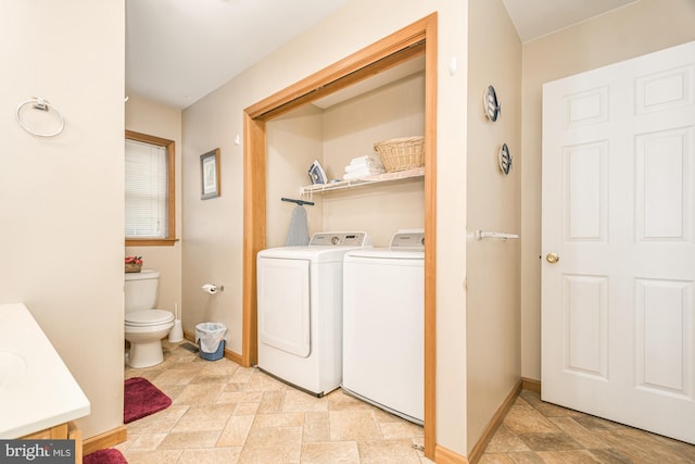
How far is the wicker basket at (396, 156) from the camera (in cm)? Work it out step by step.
Edges: (373, 149), (424, 141)
True span ≈ 34.7 cm
Apparent span = √((424 − 373)² + (149 − 141)²) = 52 px
Focal length ≈ 320 px
Depth = focal length × true span / apparent span = 320 × 34.7 / 52 = 213.5 cm
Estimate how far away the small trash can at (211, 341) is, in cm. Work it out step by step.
Edges: (211, 322), (211, 360)
True span ≈ 33.4 cm
Apparent span = 360 − 322 = 38 px
Depth = focal length × true span / apparent span = 320 × 33.4 / 38 = 281.3 cm
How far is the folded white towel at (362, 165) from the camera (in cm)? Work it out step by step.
Edges: (345, 167), (382, 167)
True span ≈ 28.2 cm
Apparent span = 382 − 345 = 37 px
Depth = focal length × true span / apparent span = 320 × 28.2 / 37 = 243.9 cm
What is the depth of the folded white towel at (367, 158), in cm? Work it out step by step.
Edges: (349, 162), (381, 162)
True span ≈ 24.8 cm
Apparent span = 381 − 349 = 32 px
Depth = focal length × true span / apparent span = 320 × 24.8 / 32 = 248.0 cm
